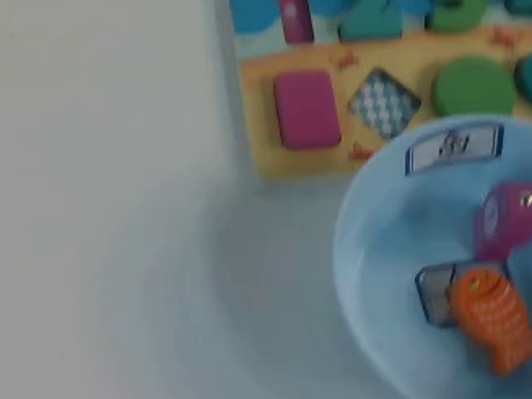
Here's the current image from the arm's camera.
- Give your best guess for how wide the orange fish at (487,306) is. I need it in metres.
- Approx. 0.024 metres.
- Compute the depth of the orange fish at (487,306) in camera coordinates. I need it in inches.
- Approx. 14.7 inches.
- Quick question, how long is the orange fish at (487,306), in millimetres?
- Approx. 40 millimetres.
